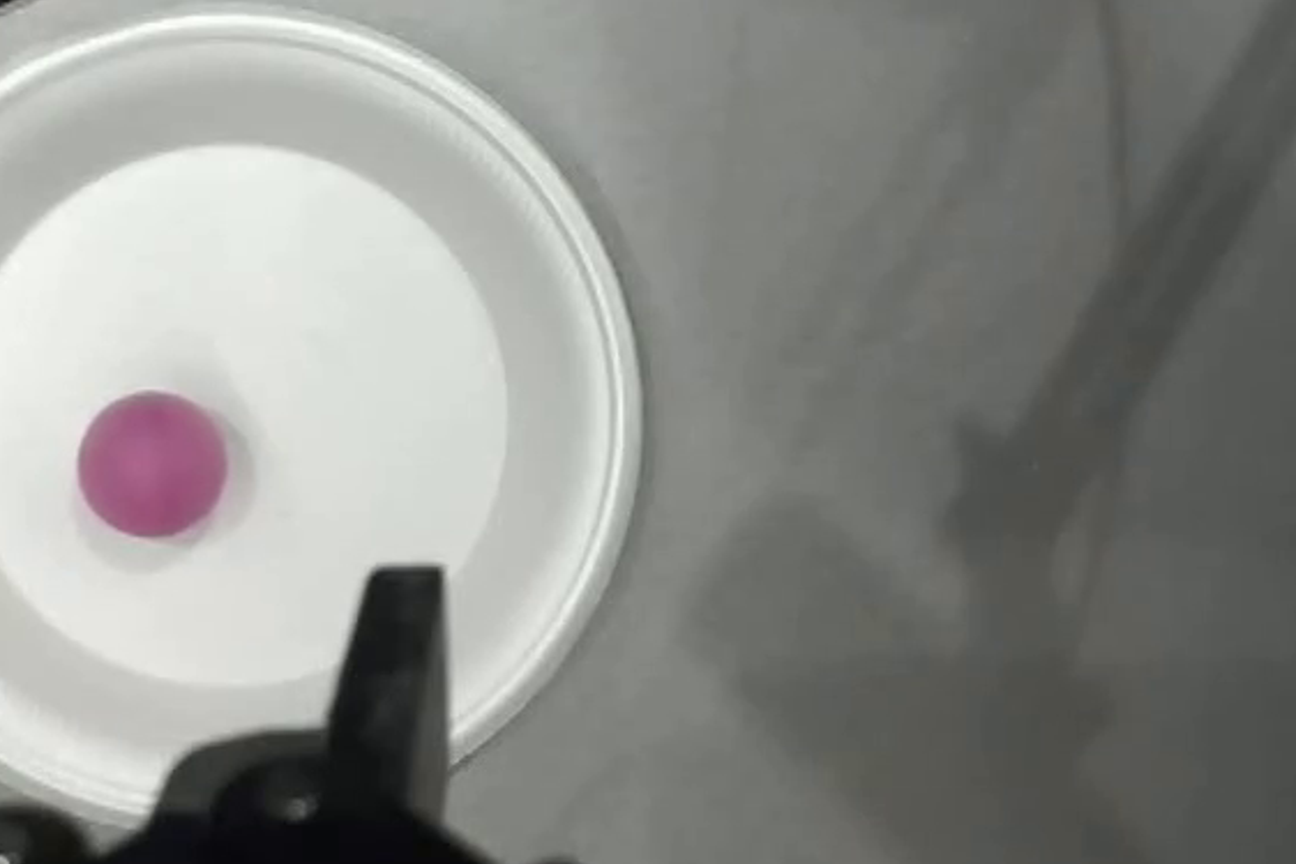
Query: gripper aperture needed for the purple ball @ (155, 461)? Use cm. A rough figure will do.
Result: 4 centimeters
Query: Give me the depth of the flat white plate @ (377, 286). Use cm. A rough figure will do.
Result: 48 centimeters
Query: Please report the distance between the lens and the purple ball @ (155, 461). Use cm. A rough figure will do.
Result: 44 centimeters
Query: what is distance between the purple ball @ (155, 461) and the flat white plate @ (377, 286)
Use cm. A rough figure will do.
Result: 8 centimeters
